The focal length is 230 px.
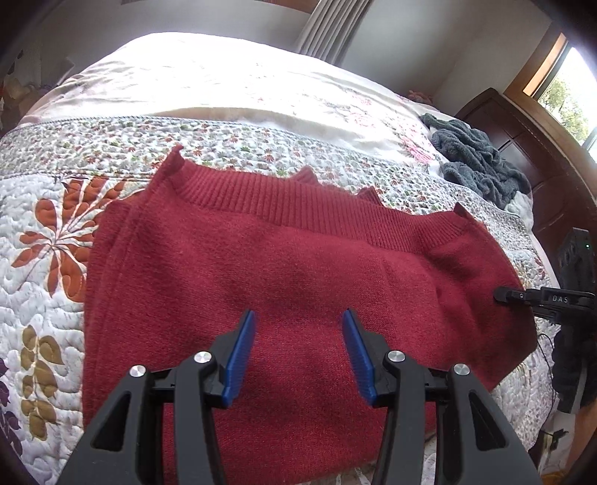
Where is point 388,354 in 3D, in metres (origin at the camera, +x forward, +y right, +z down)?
(0.076, 0.034, 0.038)

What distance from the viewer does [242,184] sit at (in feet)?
0.742

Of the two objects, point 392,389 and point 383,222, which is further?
point 383,222

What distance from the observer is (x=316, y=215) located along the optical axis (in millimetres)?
249

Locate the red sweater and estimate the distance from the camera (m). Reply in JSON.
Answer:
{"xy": [261, 269], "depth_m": 0.182}

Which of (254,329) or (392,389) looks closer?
(392,389)

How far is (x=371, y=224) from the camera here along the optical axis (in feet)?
0.941

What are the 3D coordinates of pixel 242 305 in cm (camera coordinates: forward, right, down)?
(15.9, -4.0, 3.7)

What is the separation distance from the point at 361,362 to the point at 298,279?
11.2 centimetres

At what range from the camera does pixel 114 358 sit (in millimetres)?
98

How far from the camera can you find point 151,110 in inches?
10.93

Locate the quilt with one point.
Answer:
(44, 306)

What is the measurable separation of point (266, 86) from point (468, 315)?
0.640 meters

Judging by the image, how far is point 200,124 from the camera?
299mm

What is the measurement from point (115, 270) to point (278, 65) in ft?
2.812

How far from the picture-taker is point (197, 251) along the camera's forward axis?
16.7 centimetres

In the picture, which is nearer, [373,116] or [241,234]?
[241,234]

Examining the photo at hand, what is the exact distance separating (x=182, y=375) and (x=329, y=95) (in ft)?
2.423

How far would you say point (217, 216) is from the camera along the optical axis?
195mm
